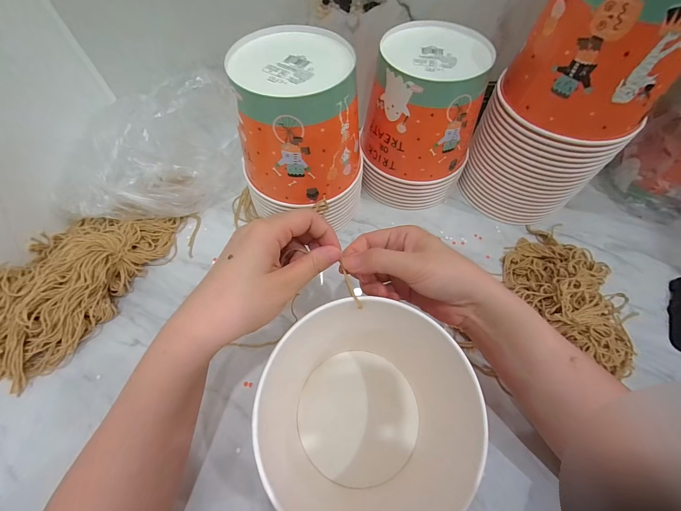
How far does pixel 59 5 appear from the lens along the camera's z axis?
39.6 centimetres

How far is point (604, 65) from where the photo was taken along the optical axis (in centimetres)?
27.8

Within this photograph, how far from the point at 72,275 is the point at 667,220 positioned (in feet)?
2.645

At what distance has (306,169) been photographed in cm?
33.8

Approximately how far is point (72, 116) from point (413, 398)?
59.3cm

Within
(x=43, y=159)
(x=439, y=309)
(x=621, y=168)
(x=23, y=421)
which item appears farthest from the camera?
(x=621, y=168)

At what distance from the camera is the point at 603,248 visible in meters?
0.444

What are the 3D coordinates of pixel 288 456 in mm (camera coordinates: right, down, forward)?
(-45, 171, 258)

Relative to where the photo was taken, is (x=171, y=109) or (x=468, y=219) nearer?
(x=171, y=109)

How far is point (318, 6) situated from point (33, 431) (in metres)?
0.602

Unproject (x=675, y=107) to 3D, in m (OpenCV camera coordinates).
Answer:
(0.417, -0.185, 0.377)

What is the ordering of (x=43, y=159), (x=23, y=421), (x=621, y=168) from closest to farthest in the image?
(x=23, y=421), (x=43, y=159), (x=621, y=168)

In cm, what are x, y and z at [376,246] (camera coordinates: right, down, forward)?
(3.4, -0.9, 28.4)

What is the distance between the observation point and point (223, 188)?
1.596ft

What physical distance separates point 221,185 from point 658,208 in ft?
2.172

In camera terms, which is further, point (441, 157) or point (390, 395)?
point (441, 157)

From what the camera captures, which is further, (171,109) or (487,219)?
(487,219)

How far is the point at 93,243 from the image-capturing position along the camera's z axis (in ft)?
1.217

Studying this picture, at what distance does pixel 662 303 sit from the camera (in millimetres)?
401

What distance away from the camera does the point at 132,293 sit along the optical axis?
40.0 centimetres

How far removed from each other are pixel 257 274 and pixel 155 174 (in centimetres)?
32.8

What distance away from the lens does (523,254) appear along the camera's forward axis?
0.419 metres

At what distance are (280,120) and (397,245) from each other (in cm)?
16.4
